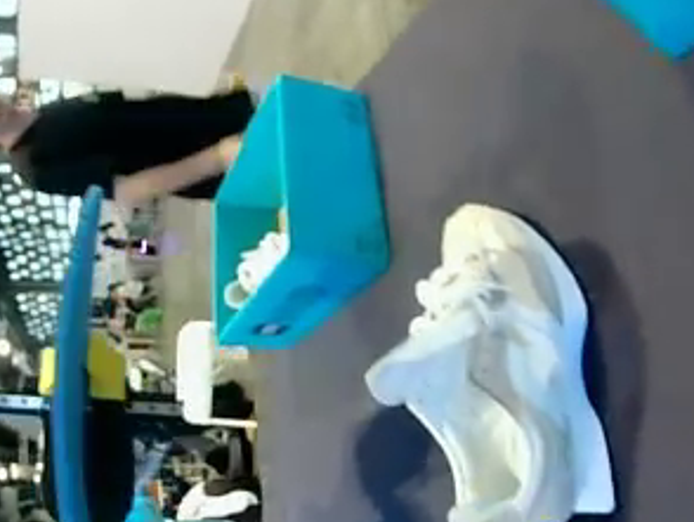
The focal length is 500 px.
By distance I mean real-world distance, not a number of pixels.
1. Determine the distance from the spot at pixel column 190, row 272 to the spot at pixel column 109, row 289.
244.4 centimeters
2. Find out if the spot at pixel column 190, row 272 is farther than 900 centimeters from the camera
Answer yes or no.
no
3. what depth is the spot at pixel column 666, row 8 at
25.4 centimeters
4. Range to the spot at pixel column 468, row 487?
32.8 centimeters
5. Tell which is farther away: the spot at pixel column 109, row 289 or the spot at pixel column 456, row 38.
the spot at pixel column 109, row 289
